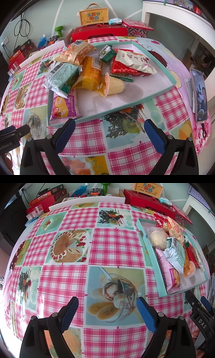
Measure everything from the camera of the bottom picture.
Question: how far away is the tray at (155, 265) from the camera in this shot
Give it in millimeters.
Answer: 157 millimeters

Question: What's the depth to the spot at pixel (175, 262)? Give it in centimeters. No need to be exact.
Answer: 12 centimeters

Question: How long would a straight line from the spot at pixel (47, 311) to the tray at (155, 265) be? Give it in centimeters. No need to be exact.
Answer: 25 centimeters

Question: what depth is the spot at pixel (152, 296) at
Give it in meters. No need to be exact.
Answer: 0.15 meters

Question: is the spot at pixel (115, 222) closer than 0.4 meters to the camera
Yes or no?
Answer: yes

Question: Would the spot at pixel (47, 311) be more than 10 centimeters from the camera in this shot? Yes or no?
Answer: yes

